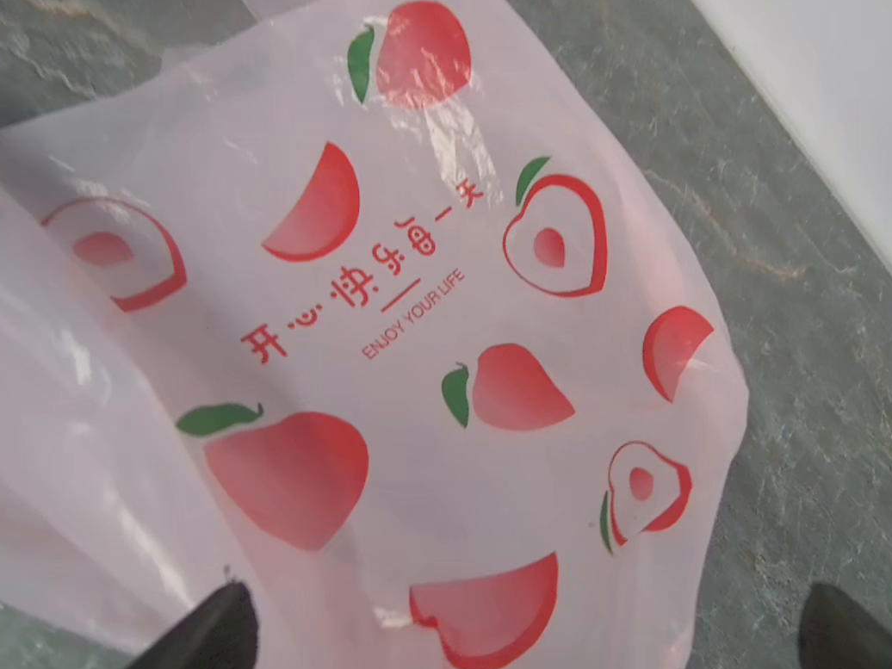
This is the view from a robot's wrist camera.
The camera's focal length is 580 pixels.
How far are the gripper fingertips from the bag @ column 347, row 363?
20.9 centimeters

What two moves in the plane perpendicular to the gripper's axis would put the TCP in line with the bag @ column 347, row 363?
8.4 centimeters left, 7.0 centimeters down

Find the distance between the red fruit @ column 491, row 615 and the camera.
27.9 centimeters

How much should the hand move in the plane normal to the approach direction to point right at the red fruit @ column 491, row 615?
1.4 centimeters left, 16.8 centimeters down

